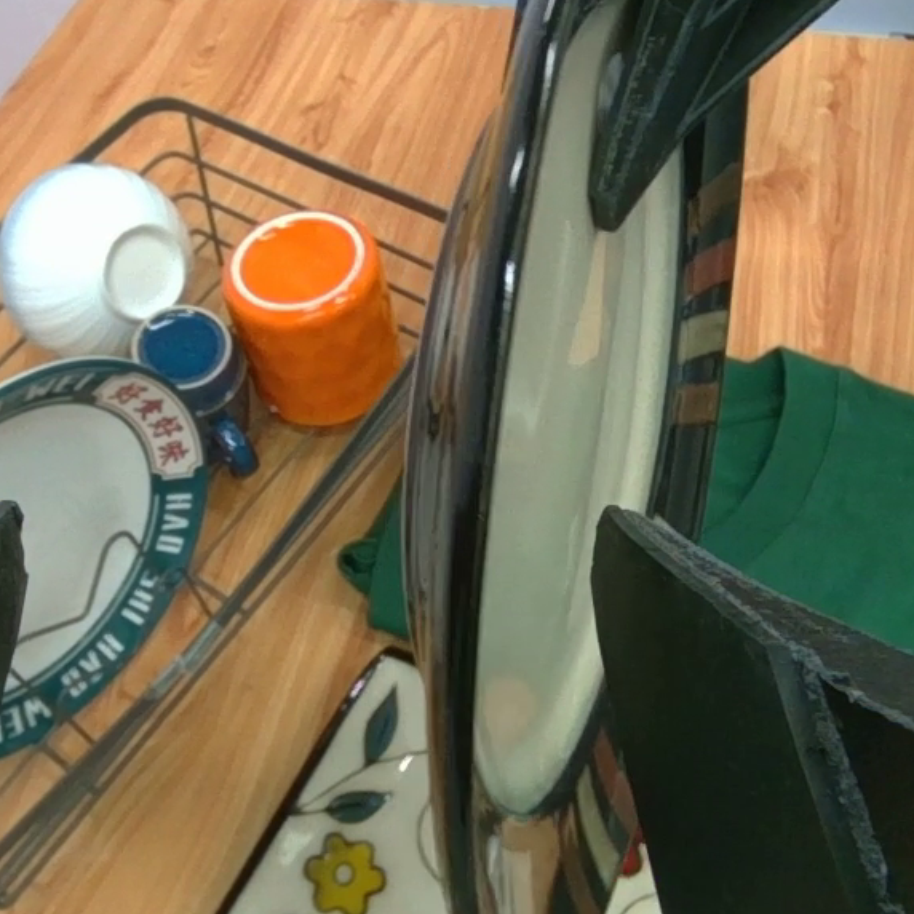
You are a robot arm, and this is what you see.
To hold on to the orange mug near x=307, y=293 with a single half-width crop, which side should I cut away, left or right?
=> right
Suppose a camera move to centre the orange mug near x=307, y=293 is too large. Which side of centre will the orange mug near x=307, y=293 end up on, right or left?
=> right
To retreat from the white bowl near x=95, y=242, should a gripper at the image's centre head left or right in the picture?
=> right
